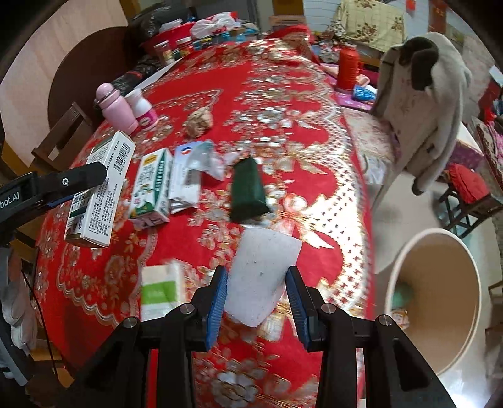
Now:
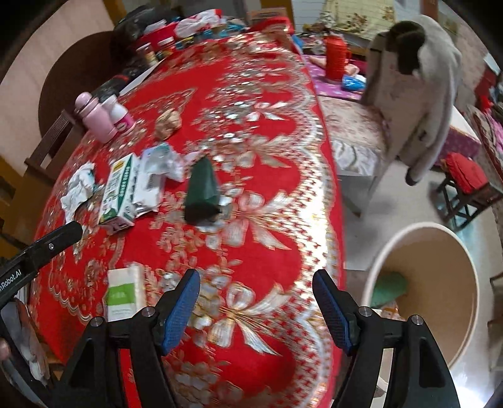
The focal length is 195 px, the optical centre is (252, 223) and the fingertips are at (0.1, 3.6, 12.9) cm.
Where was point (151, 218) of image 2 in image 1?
[188, 215]
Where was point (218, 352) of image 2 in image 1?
[267, 346]
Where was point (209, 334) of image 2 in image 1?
[258, 329]
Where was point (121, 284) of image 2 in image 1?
[159, 281]
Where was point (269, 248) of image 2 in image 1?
[314, 247]
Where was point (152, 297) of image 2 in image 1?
[193, 294]
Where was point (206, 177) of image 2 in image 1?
[254, 178]
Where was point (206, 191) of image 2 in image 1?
[256, 191]
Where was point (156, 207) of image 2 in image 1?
[197, 204]
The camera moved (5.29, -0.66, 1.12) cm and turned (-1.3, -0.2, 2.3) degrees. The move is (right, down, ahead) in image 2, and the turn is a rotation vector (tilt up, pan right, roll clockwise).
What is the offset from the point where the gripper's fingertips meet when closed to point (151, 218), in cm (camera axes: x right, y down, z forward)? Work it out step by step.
Same point in image 1: (188, 215)
Lens distortion: too large to triangulate
Depth by eye ≈ 23.6 cm
Right of the camera ≈ -13.7 cm
Down from the camera ≈ -0.7 cm
From the fingertips = (right, down, depth) - fingertips = (-13.7, -0.7, 23.6) - (0.1, 3.6, 12.9) = (-13.8, -4.3, 10.7) cm
If I closed now, would that point be between the fingertips? no
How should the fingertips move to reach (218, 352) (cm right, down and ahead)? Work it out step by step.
Same point in image 1: (267, 346)
Lens distortion: too large to triangulate
Depth by eye ≈ 15.5 cm
Right of the camera ≈ -3.3 cm
Down from the camera ≈ 12.4 cm
From the fingertips = (right, down, depth) - fingertips = (-3.3, 12.4, 15.5) - (0.1, 3.6, 12.9) = (-3.4, 8.8, 2.6) cm
If I closed now, would that point be between the fingertips? no
